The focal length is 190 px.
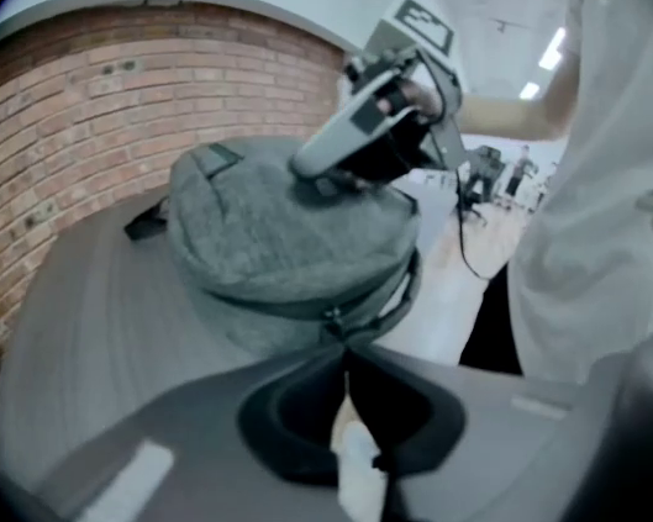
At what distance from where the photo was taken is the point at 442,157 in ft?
0.414

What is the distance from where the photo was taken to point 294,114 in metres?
0.772

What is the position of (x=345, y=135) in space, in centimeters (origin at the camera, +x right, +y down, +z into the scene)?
(1.0, -7.8, 10.0)

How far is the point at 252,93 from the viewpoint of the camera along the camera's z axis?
58.4 centimetres

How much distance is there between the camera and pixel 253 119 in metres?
0.654

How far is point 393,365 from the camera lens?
0.073 meters

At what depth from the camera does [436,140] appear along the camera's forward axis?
11.7 cm

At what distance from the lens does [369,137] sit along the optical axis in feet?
0.340

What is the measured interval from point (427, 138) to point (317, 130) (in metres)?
1.039

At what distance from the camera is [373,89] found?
0.296 feet

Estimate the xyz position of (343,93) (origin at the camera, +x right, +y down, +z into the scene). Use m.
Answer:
(0.083, -1.006, 0.869)

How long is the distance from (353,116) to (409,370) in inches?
5.47

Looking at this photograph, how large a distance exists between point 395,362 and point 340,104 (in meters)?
1.317

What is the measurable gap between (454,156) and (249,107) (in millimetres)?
856

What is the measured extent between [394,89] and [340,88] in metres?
1.184

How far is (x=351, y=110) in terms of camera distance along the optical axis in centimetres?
9.3

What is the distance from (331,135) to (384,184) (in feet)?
0.273

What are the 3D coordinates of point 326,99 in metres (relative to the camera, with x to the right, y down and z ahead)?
(-0.018, -0.917, 0.845)
